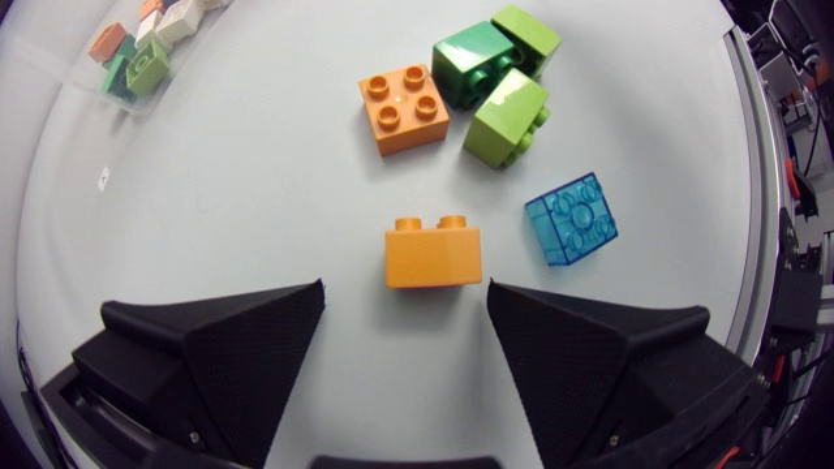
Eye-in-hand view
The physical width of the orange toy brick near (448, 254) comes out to 18 mm.
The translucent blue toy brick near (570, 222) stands 20 mm high.
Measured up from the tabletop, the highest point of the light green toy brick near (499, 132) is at 31 mm.
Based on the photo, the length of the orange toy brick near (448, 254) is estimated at 31 mm.
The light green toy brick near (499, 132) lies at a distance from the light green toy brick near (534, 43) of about 53 mm.
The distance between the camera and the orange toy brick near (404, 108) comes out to 117 mm.
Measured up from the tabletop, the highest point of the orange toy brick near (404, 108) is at 23 mm.
